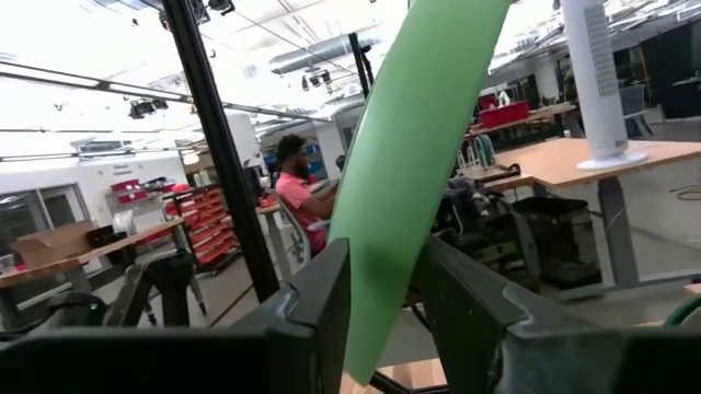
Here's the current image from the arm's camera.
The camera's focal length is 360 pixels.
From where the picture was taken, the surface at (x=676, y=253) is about 2.17 m away.
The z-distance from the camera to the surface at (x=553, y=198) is 2.35 m.
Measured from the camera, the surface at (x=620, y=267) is 1.96 m away.
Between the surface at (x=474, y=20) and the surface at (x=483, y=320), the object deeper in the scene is the surface at (x=474, y=20).
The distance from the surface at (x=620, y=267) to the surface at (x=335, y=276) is 2.44 m.
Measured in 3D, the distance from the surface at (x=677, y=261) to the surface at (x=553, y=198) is 0.75 m.
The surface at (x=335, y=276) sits 0.08 m from the camera.
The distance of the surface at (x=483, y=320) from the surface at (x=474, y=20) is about 0.07 m.
